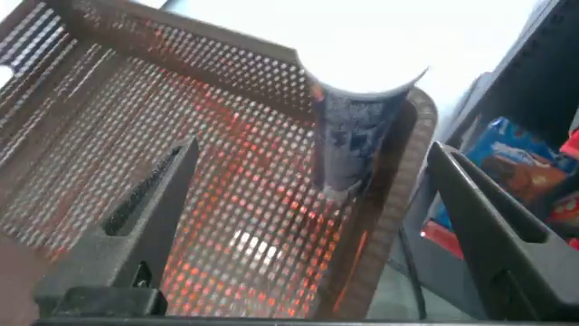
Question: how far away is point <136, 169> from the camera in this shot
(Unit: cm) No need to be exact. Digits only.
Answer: 37

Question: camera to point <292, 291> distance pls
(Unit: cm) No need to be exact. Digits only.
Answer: 30

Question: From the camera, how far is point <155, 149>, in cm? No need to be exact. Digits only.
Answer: 38

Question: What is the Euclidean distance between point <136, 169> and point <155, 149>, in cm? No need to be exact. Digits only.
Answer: 3

